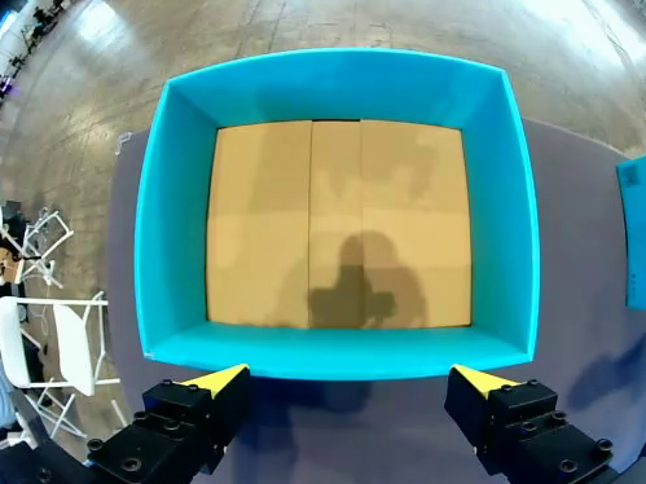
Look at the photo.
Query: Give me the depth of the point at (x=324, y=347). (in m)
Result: approx. 0.258 m
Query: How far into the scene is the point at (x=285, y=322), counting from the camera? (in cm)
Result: approx. 33.7 cm
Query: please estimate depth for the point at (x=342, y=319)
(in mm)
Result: approx. 330 mm
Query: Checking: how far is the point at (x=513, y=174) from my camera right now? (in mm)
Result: approx. 215 mm
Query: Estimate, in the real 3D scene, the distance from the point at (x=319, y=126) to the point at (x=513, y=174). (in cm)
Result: approx. 25.3 cm
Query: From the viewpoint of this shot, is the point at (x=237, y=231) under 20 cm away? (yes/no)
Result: no
